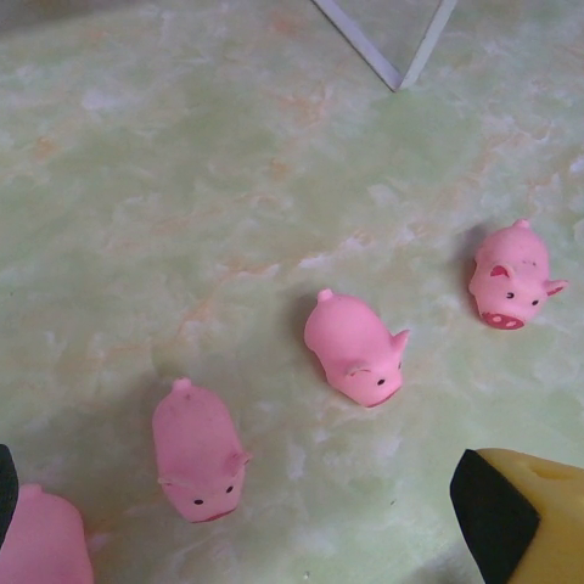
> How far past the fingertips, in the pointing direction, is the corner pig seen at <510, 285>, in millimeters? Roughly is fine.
114
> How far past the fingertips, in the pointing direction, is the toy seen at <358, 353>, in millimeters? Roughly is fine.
82
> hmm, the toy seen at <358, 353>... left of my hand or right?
right
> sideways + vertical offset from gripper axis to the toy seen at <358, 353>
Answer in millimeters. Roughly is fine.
47 to the right, then 38 down
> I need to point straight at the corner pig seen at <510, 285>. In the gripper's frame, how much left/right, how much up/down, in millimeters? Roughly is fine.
118 to the right, then 25 down
